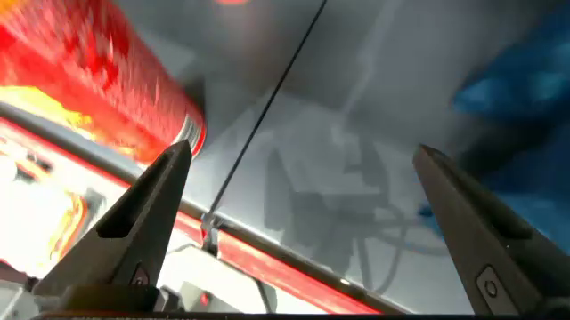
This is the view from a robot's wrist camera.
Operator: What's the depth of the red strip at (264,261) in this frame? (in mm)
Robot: Maybe 227 mm.
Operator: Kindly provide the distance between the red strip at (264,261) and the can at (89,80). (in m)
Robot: 0.17 m or so.
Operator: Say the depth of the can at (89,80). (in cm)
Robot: I'd estimate 13 cm.
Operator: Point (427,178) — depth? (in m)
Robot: I'd say 0.11 m.
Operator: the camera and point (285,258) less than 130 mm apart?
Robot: No
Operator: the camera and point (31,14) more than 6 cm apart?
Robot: Yes
